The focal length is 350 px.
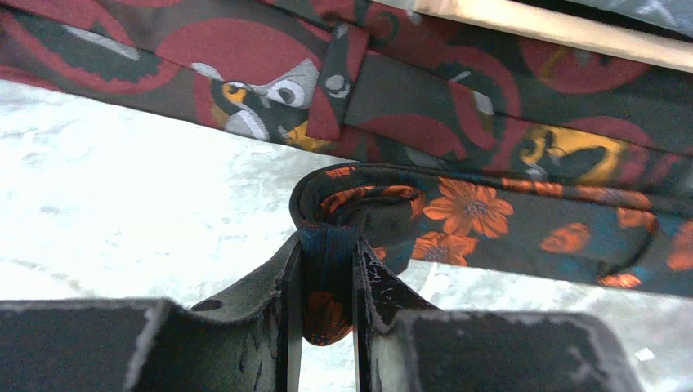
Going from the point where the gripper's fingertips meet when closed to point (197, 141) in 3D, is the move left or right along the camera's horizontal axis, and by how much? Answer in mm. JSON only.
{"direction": "left", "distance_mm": 63}

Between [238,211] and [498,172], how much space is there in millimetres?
131

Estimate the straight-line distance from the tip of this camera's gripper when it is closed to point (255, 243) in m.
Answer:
0.06

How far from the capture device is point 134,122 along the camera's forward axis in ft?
0.52

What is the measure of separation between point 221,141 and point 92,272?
0.369ft

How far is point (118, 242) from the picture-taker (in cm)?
18.7

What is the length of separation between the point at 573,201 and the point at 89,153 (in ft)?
0.76

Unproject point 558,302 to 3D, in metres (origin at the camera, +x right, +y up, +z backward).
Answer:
(0.135, -0.066, -0.222)

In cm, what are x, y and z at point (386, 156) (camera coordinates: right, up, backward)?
(1.9, 1.9, -16.4)

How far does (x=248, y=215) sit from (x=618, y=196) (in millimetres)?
188

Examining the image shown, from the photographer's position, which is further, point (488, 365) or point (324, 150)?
point (324, 150)

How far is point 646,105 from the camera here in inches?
6.28

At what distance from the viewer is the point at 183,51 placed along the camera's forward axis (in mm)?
131

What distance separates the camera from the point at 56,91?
150mm

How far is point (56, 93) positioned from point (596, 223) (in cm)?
25.9

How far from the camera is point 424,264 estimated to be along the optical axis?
0.665 feet

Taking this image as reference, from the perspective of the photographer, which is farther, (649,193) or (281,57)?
(649,193)

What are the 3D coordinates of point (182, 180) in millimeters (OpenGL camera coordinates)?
(-80, 9, -172)

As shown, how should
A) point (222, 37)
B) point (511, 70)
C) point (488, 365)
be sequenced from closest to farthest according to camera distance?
1. point (488, 365)
2. point (222, 37)
3. point (511, 70)

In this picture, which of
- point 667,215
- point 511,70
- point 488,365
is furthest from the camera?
point 667,215

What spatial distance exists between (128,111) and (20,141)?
2.13 inches

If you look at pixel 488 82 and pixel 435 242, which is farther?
pixel 435 242

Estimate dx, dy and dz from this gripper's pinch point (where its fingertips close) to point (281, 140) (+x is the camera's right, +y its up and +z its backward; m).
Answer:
(-0.022, 0.043, -0.008)

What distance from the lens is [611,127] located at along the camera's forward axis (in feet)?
0.54

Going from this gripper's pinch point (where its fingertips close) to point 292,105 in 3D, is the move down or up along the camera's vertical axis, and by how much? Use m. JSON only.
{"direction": "up", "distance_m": 0.055}

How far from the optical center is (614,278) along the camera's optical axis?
196 millimetres

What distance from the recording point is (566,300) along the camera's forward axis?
222 millimetres
